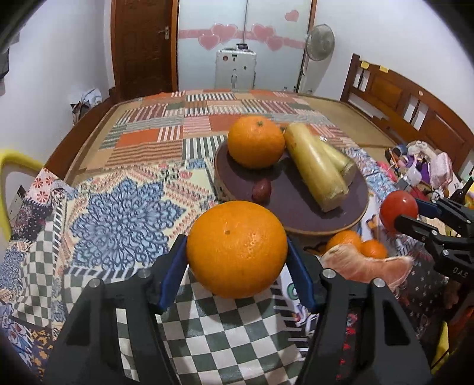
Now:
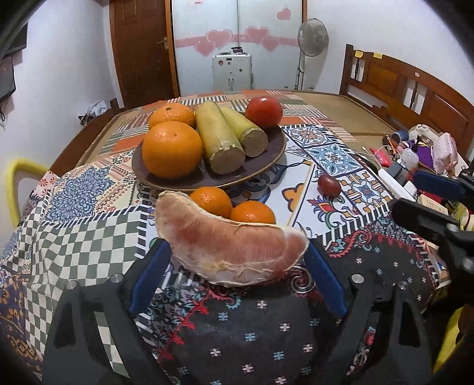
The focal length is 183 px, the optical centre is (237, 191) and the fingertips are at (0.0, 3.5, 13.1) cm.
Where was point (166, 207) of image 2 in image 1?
[338, 261]
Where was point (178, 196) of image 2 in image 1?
[351, 250]
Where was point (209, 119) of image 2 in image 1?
[315, 155]
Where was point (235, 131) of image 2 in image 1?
[337, 167]
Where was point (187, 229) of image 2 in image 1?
[356, 274]
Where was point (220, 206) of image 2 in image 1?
[360, 248]
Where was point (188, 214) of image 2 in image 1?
[358, 262]
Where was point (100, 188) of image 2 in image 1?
[162, 216]
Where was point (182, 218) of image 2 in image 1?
[353, 267]
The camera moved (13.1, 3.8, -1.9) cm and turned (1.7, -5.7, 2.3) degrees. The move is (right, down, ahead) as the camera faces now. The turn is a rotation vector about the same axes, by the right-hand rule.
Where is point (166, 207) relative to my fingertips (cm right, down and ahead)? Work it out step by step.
Match in image 1: (338, 261)
Lens distortion: too large to triangulate
Depth by eye ≈ 11.6 cm
Right of the camera ≈ -4.8 cm
Down from the camera ≈ 1.1 cm
Offset = (right, down, depth) - fingertips = (-4.8, 1.1, 11.6) - (0.0, 3.5, 13.1) = (-4.8, -2.4, -1.5) cm
Between the fingers? no
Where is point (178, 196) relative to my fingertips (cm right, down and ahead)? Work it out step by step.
Match in image 1: (351, 250)
Lens distortion: too large to triangulate
Depth by eye ≈ 11.7 cm
Right of the camera ≈ -4.0 cm
Down from the camera ≈ 0.4 cm
Offset = (right, down, depth) - fingertips = (-4.0, 0.4, 11.7) - (0.0, 3.5, 13.1) = (-4.0, -3.1, -1.4) cm
Between the fingers? no
